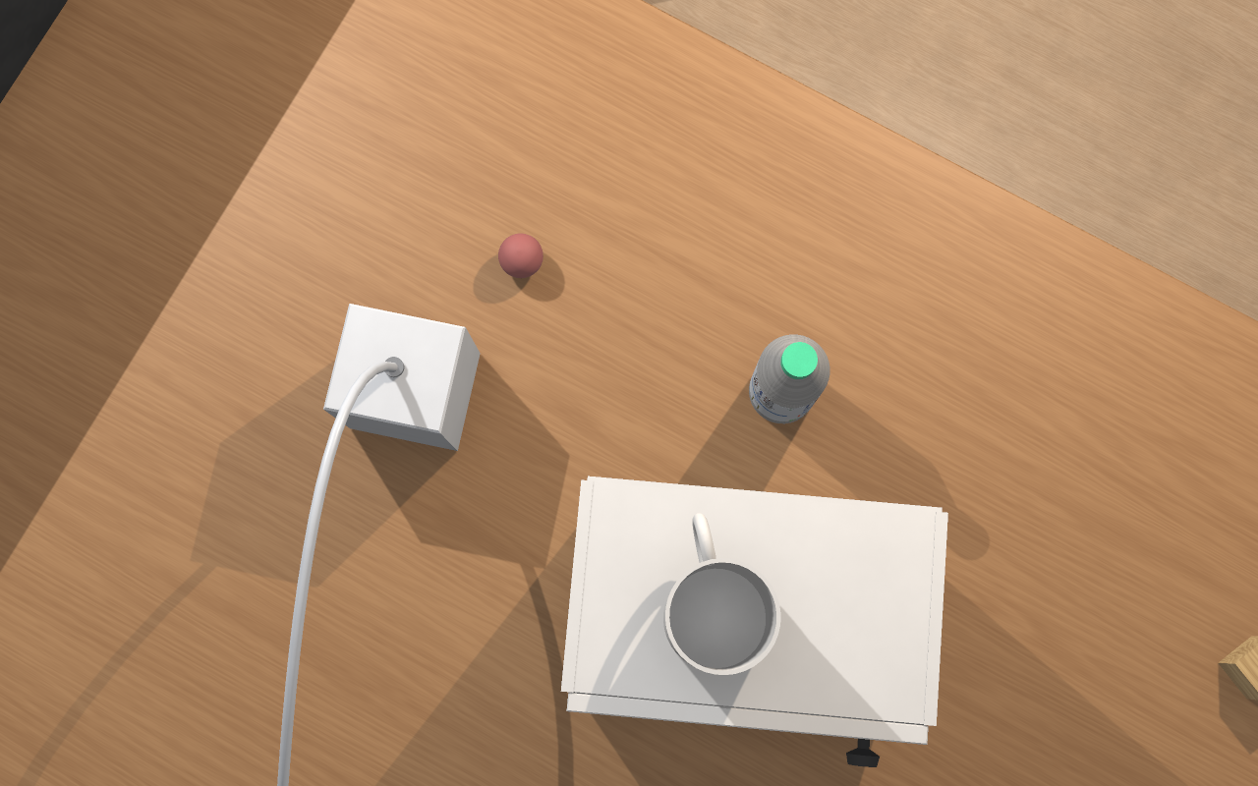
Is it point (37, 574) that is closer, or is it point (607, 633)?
point (607, 633)

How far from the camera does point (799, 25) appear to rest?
7.174ft

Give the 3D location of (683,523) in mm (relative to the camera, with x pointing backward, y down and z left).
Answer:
(-1148, 100, -42)

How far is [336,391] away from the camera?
129.5 centimetres

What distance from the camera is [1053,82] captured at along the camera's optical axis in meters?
2.169

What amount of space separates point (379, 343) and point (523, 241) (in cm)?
18.4

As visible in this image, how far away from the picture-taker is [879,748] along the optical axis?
136.3 centimetres

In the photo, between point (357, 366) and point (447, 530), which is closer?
point (357, 366)

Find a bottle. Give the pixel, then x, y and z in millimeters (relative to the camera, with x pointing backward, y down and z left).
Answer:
[788, 378], at (-1276, -12, -137)

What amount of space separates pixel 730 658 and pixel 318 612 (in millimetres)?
449

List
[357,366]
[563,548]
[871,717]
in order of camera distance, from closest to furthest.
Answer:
[871,717] → [357,366] → [563,548]

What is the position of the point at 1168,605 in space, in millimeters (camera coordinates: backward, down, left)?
(-1382, 197, -500)

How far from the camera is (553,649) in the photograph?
138.0 centimetres

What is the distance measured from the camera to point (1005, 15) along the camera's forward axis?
218.7 centimetres

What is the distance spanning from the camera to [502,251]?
1.406 metres

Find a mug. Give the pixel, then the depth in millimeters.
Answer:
(720, 611), 1133 millimeters

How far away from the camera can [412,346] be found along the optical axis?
1301mm

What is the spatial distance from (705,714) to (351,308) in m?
0.474

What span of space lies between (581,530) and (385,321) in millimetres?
290
